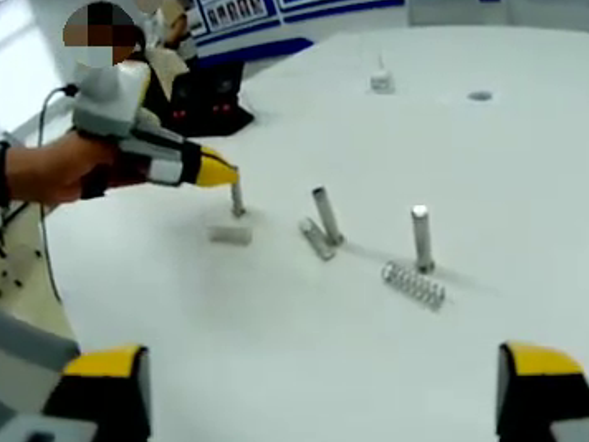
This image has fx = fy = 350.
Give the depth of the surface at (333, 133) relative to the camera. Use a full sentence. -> The estimated depth of the surface at (333, 133) from the camera is 49.7 cm.
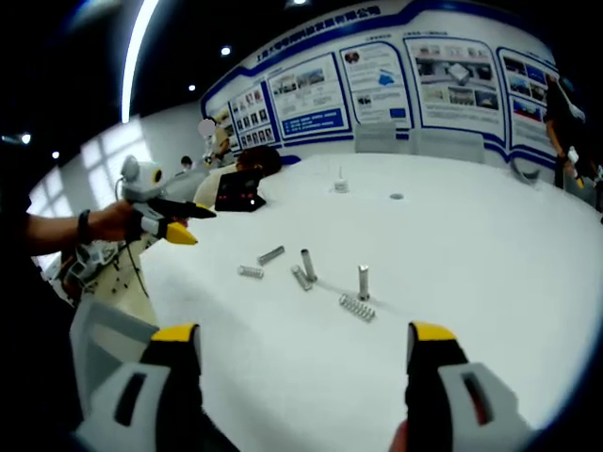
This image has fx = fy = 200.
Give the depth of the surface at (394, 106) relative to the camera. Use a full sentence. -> The estimated depth of the surface at (394, 106) from the camera is 160.8 cm.
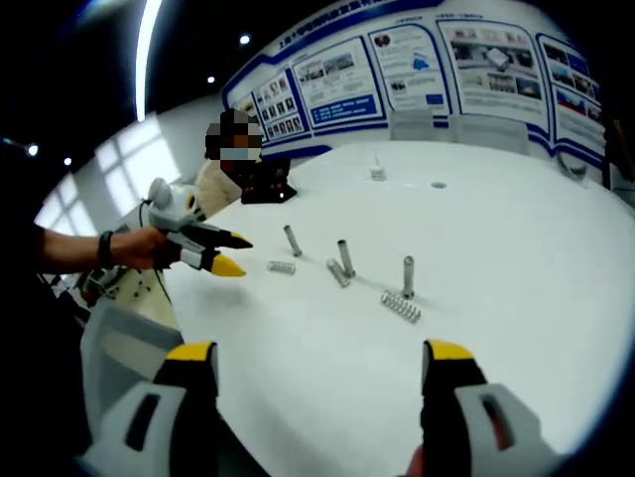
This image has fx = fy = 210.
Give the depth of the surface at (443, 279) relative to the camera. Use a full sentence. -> The estimated depth of the surface at (443, 279) from the camera is 23.4 cm.
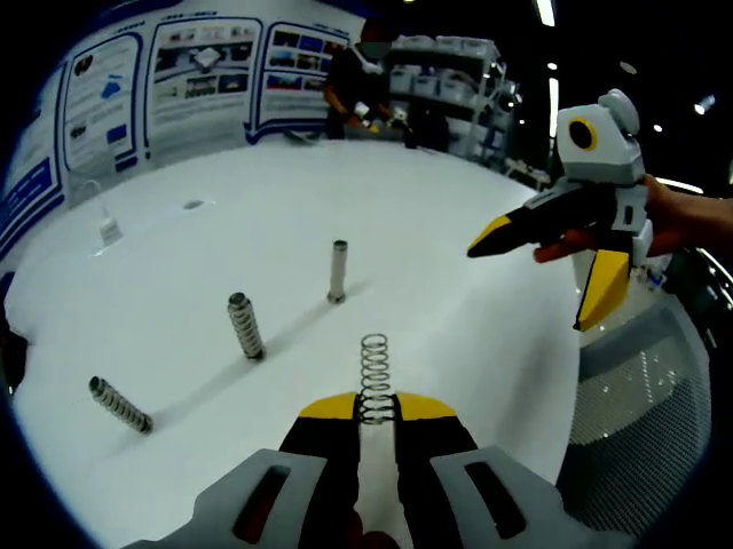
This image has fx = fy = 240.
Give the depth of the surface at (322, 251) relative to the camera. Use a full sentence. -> The estimated depth of the surface at (322, 251) from the camera is 27.8 cm.
